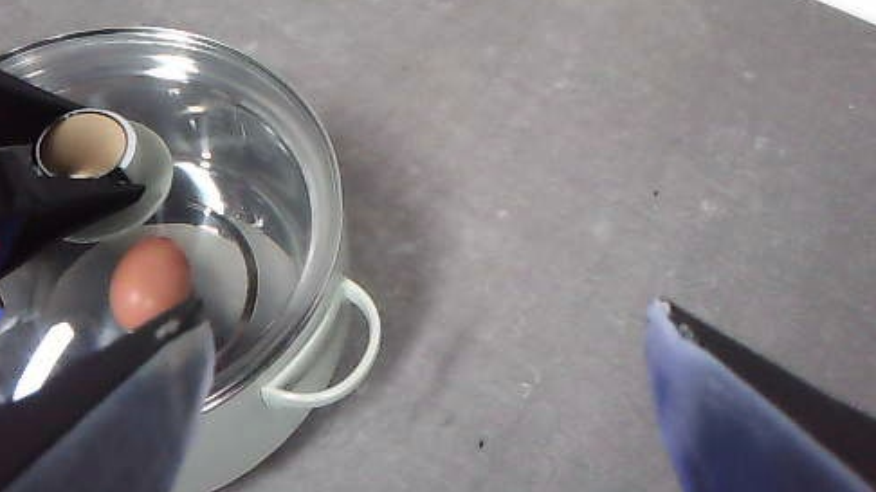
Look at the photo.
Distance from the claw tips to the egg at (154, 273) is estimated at 356 millimeters.
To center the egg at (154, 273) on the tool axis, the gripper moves 153 millimeters left and 149 millimeters down.
